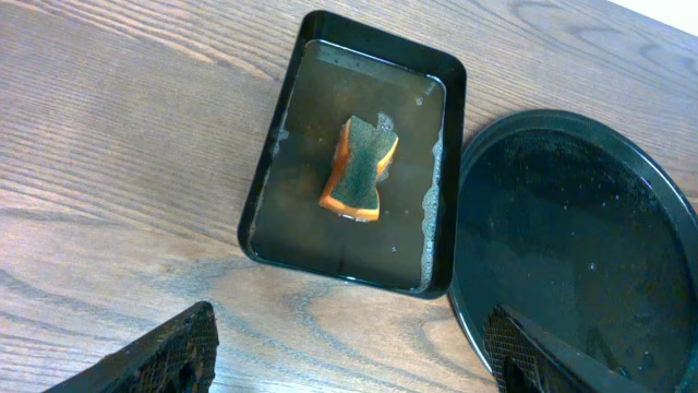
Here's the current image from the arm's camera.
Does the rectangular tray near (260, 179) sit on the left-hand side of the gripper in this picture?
yes

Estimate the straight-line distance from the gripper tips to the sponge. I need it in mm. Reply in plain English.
The sponge sits 242 mm from the gripper's fingertips.

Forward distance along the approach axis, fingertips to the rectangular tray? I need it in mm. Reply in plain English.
Moving straight along its axis, the tool tip reaches the level of the rectangular tray after 218 mm.

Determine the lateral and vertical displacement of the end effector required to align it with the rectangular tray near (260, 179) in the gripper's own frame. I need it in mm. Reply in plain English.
To line the gripper up with the rectangular tray near (260, 179) in its own frame, it should move 81 mm to the left and 52 mm down.

